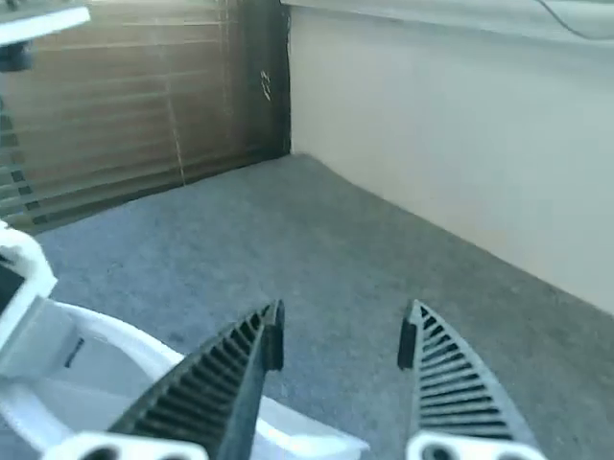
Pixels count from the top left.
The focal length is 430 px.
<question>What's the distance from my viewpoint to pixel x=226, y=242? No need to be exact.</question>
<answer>21 inches.</answer>
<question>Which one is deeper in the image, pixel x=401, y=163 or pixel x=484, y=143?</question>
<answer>Pixel x=401, y=163.</answer>
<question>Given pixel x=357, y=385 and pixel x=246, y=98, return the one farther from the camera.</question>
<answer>Pixel x=246, y=98.</answer>
